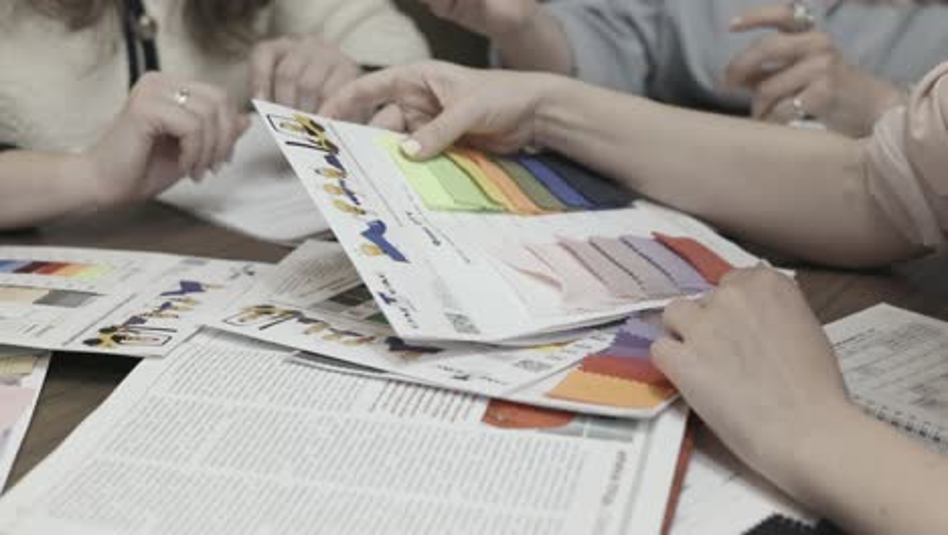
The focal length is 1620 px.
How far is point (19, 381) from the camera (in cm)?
86.0
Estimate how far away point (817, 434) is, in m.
0.773
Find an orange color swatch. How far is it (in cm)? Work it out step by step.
Pixel: (610, 392)
Edge pixels: (549, 392), (669, 398)
Span in pixels = √((669 - 549)² + (398 - 392)²) = 120 px
Real span ≈ 6.1 cm
Depth = focal length · real span / span in pixels = 1620 · 6.1 / 120 = 82.3 cm
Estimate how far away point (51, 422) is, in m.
0.829
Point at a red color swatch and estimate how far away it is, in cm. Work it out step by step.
Pixel: (697, 256)
Edge pixels: (655, 234), (726, 274)
Span in pixels = √((726 - 655)² + (274 - 234)²) = 81 px
Real span ≈ 5.0 cm
Depth = focal length · real span / span in pixels = 1620 · 5.0 / 81 = 100.0 cm
